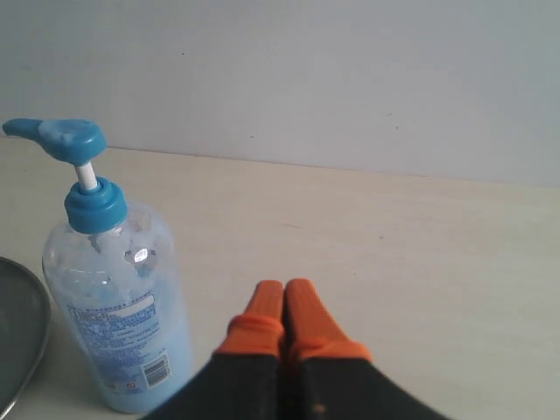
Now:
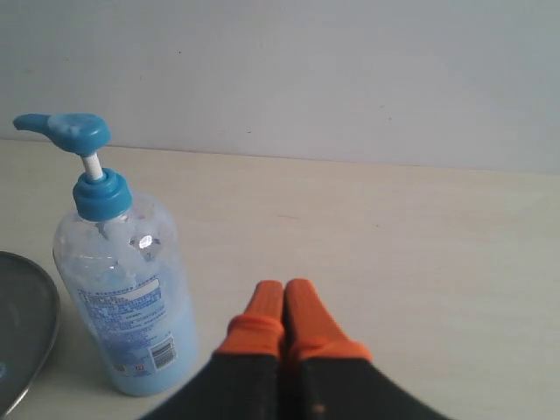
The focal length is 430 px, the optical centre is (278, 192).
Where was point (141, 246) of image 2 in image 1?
[136, 260]
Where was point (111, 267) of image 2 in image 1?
[104, 282]
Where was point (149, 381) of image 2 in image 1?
[141, 399]
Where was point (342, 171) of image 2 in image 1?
[345, 179]
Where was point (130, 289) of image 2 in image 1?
[123, 305]
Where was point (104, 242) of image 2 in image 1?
[97, 256]
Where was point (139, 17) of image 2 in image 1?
[141, 16]
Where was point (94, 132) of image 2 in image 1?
[89, 140]
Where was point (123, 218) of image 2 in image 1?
[118, 230]
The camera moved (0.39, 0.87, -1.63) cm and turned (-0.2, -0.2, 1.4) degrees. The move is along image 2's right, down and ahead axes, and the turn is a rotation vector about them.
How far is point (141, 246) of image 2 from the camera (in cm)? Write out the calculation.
Match in image 1: (136, 260)
Lens distortion: small
With the camera's turn undone = (136, 260) rotated by (0.2, 0.2, -1.4) degrees = (139, 262)
Shift in y = 262 - 246 = 16 px
Pixels from centre = 262 - 192 = 70 px
Depth = (focal length · move down - pixels from centre · move ahead) / shift = (430 · 0.87 - 70 · (-1.63)) / 16 = (374.1 - (-114.1)) / 16 = 488.2 / 16 = 30.5 cm
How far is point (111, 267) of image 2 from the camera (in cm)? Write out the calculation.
Match in image 1: (104, 282)
Lens distortion: small
With the camera's turn undone = (104, 282) rotated by (0.2, 0.2, -1.4) degrees = (108, 285)
Shift in y = 285 - 267 = 18 px
Pixels from centre = 285 - 192 = 93 px
Depth = (focal length · move down - pixels from centre · move ahead) / shift = (430 · 0.87 - 93 · (-1.63)) / 18 = (374.1 - (-151.59)) / 18 = 525.69 / 18 = 29.2 cm
